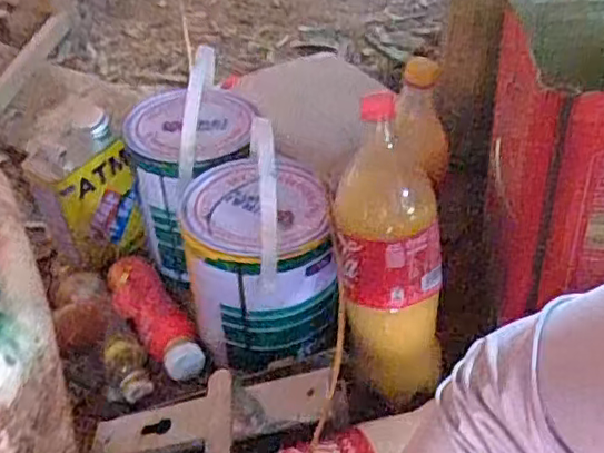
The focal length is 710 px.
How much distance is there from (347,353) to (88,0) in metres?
1.06

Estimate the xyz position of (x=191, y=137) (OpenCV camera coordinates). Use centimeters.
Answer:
(-11.6, -9.4, 76.0)

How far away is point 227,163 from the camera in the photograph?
73.8 cm

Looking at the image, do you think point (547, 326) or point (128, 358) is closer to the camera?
point (547, 326)

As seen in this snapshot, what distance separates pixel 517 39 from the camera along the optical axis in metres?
0.72

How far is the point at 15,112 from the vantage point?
1.11m

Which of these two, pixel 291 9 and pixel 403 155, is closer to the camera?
pixel 403 155

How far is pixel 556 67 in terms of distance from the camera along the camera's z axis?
2.434 feet

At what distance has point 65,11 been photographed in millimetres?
1355

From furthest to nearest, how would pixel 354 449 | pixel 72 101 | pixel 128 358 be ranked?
1. pixel 72 101
2. pixel 128 358
3. pixel 354 449

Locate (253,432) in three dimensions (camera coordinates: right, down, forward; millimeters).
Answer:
(-42, 176, 604)

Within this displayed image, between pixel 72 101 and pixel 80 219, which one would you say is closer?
pixel 80 219

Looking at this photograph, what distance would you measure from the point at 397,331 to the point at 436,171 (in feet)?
0.50

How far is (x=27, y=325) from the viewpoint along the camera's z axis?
1.323 feet

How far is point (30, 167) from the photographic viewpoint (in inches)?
31.76

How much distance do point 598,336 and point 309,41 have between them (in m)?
1.18

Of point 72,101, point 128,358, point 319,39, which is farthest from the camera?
point 319,39

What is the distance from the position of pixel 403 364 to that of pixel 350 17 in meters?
0.96

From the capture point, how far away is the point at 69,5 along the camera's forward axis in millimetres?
1371

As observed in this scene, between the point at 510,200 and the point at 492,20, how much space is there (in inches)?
13.70

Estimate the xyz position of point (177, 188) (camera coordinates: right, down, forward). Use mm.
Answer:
(-134, -40, 771)

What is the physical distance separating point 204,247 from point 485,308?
271 mm

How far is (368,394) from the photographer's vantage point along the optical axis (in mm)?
670
